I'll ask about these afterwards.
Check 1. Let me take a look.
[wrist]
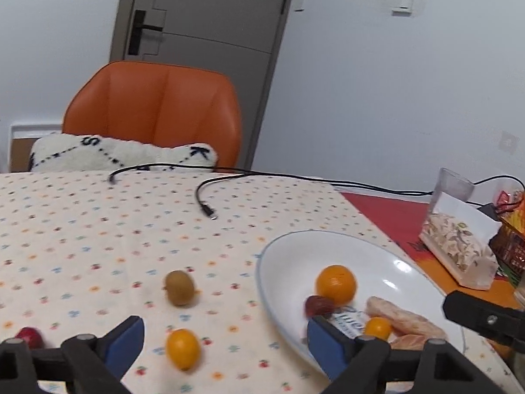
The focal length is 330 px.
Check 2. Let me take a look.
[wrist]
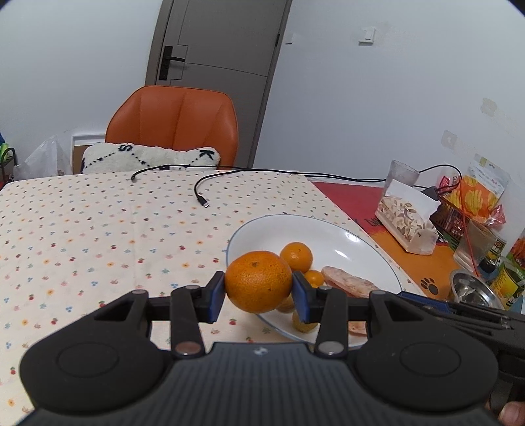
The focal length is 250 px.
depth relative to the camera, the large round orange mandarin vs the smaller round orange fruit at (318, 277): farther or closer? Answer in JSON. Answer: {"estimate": "closer"}
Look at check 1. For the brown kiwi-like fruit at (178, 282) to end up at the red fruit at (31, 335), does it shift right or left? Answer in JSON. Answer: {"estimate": "left"}
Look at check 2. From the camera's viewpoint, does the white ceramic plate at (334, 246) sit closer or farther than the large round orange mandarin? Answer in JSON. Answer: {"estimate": "farther"}
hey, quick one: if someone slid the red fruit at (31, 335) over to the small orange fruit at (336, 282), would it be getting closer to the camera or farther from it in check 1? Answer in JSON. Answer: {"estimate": "farther"}
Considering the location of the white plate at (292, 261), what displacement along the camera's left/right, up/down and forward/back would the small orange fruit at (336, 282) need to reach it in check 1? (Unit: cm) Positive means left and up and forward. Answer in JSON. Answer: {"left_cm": 3.3, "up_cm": 1.8, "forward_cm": 3.5}
